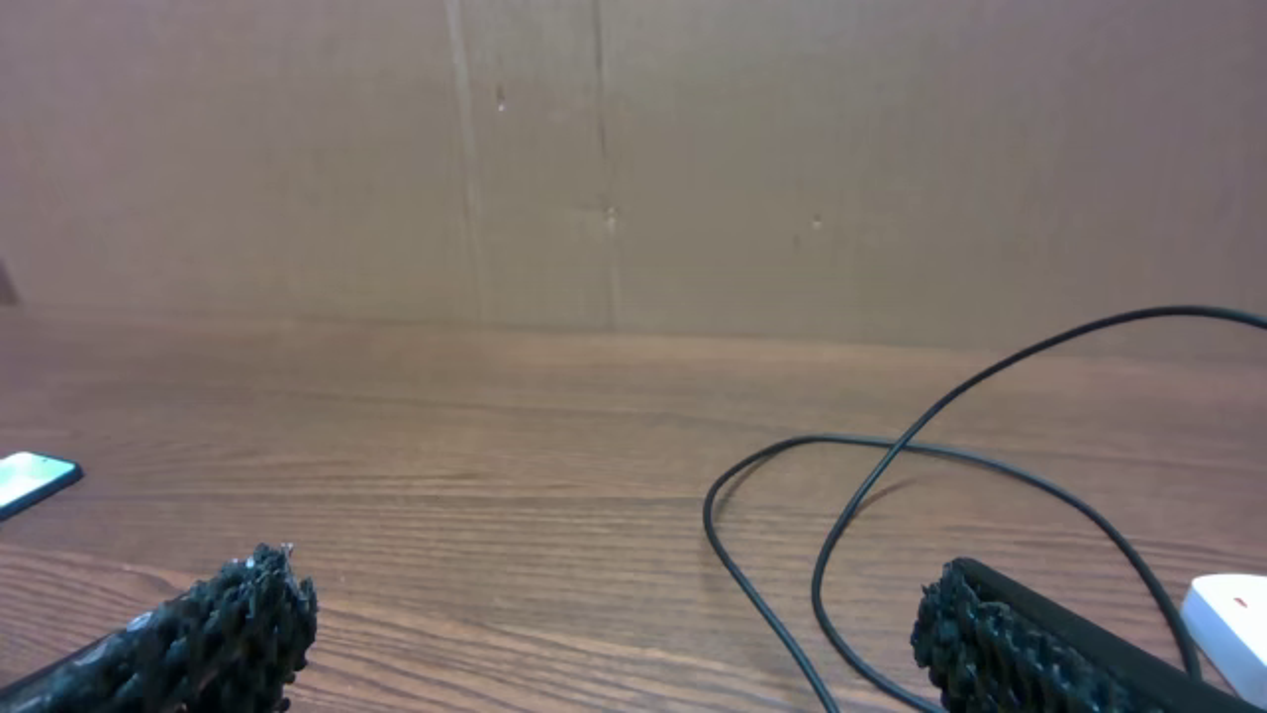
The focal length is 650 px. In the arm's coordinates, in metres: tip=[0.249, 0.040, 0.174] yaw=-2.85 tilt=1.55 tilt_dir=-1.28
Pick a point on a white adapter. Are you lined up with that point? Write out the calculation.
White adapter: pixel (1224, 603)
Spot straight below the gripper: below the picture
Offset right in the picture: about 0.255 m
Offset up in the picture: about 0.139 m
Picture right, in the arm's axes = (cos(yaw), sin(yaw)) = (cos(-2.85), sin(-2.85)) = (-0.958, -0.287)
Picture up, in the arm's axes = (-sin(yaw), cos(yaw)) = (0.287, -0.958)
Move = offset right * picture right + offset up * picture up = 0.255 * (-0.958, -0.287) + 0.139 * (0.287, -0.958) = (-0.204, -0.206) m
Target = tip + move = (0.249, 0.040) + (-0.204, -0.206) = (0.045, -0.166) m
Distance to move = sqrt((-0.204)^2 + (-0.206)^2) = 0.290 m
Lined up (within 0.02 m)? 0.290 >= 0.02, so no
